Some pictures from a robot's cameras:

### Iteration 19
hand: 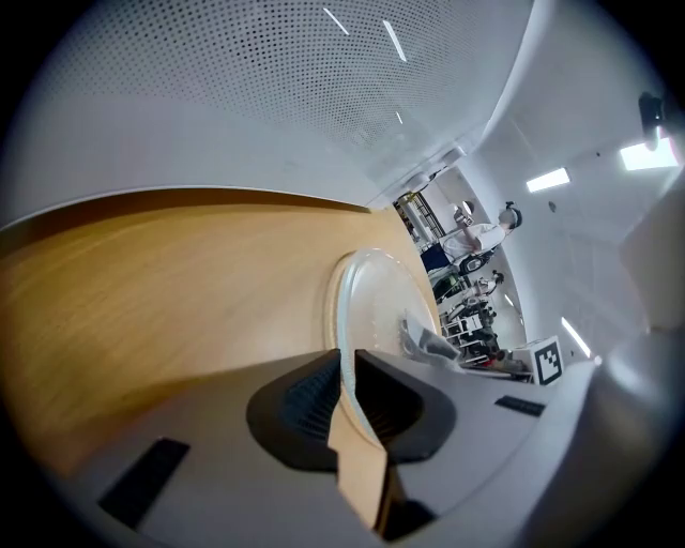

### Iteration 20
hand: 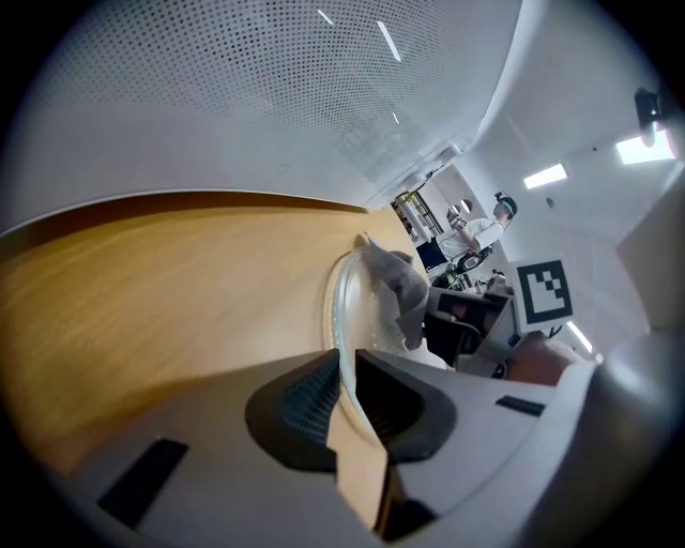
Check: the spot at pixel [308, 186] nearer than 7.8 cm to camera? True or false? false
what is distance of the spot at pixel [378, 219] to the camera 38.8 cm
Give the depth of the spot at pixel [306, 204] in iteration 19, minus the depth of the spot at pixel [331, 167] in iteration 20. 5.1 cm
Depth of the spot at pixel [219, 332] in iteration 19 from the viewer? 7.0 cm
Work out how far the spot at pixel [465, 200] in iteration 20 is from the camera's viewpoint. 332.6 cm
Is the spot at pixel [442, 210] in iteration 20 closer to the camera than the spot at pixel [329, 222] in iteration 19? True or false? false
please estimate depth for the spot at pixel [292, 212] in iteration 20 15.8 cm
